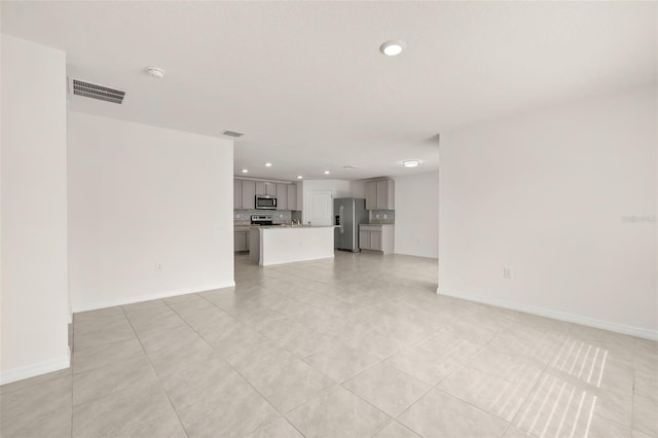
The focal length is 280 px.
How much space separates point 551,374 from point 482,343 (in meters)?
0.57

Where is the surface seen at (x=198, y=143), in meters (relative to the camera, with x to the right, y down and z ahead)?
(-2.03, -1.18, 4.45)

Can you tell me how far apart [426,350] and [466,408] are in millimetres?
788

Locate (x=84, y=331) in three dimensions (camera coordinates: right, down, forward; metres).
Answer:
(-2.52, 1.16, 2.93)

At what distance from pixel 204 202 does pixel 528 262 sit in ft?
15.2

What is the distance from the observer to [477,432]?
1.55 meters

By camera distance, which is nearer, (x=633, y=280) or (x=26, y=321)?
(x=26, y=321)

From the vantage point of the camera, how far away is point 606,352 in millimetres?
2500

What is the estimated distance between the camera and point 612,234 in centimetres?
298

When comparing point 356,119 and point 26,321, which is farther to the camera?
point 356,119

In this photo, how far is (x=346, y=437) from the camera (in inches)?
59.6

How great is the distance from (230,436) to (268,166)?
628cm

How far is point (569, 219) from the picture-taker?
3.23 metres

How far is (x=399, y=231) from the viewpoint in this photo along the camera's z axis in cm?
930

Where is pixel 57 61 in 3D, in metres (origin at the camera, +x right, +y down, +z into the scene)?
(-2.13, -1.24, 2.23)

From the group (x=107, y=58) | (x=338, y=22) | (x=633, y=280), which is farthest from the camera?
(x=633, y=280)

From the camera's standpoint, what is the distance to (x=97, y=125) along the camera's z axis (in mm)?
3641

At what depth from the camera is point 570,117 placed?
3207mm

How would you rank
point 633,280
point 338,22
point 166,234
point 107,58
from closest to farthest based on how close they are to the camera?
point 338,22, point 107,58, point 633,280, point 166,234

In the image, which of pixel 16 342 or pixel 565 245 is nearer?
pixel 16 342

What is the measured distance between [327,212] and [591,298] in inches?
307

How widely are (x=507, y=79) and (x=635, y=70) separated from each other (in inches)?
41.0

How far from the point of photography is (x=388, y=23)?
74.2 inches
